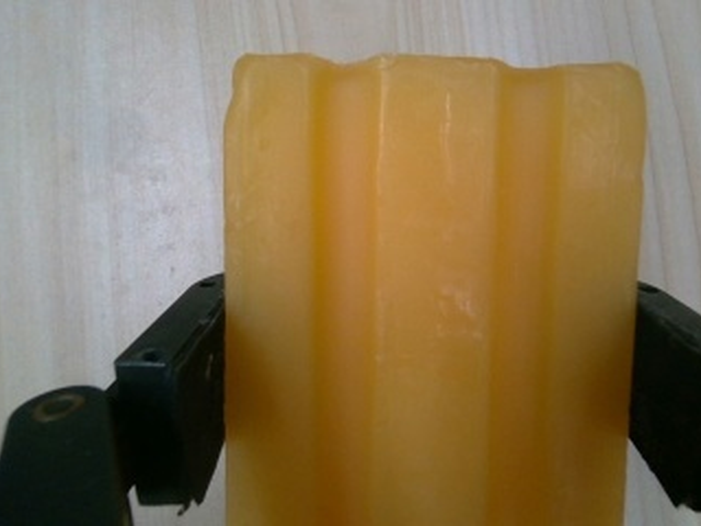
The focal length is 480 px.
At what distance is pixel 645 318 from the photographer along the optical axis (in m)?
0.077

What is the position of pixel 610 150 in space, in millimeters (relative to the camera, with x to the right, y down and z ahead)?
(41, -18, 73)

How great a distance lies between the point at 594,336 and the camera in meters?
0.074

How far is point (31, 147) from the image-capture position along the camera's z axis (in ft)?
0.613

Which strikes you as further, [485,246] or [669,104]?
[669,104]

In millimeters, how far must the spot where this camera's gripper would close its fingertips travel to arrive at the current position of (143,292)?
115

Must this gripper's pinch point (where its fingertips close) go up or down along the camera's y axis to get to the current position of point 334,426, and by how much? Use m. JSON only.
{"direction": "down", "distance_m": 0.020}

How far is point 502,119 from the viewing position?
7.3 cm

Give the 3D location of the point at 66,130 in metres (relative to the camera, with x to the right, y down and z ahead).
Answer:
(-0.109, -0.051, 0.187)

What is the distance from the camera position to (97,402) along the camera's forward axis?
6.5cm

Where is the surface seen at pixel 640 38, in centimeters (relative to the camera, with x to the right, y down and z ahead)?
(11.7, -9.0, 18.5)

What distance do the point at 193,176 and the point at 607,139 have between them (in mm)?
150

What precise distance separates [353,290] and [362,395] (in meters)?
0.016

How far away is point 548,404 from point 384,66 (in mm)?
59

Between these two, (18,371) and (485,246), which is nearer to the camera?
(485,246)

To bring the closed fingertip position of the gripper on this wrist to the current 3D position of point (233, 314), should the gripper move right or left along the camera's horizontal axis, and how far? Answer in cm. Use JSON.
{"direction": "left", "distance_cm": 3.3}

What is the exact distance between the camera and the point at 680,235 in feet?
0.586

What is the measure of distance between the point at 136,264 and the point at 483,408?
15.0cm

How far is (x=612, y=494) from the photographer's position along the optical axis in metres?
0.075

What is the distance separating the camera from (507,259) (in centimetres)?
7.4

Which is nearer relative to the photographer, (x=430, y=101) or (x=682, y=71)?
(x=430, y=101)

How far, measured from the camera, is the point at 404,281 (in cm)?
7.3

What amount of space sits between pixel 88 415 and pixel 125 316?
12.9 centimetres

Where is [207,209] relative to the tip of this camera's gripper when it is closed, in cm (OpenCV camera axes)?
(-6.8, -2.7, 7.1)

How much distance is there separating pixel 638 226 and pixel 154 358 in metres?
0.077
